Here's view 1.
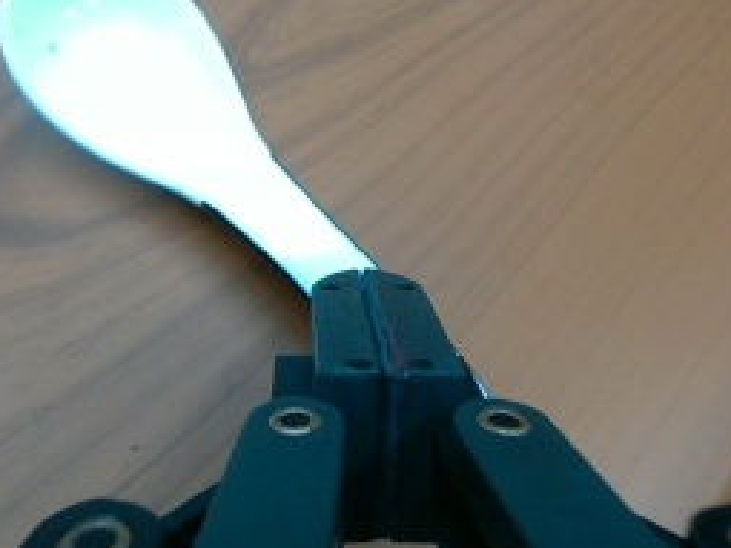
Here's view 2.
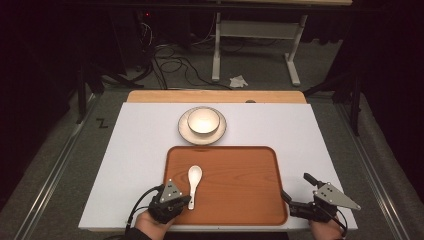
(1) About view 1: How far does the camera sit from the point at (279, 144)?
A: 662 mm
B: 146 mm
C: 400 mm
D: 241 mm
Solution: B
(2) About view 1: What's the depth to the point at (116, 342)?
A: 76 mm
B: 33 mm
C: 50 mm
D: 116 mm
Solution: D
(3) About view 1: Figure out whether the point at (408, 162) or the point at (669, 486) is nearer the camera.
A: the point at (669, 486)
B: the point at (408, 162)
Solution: A
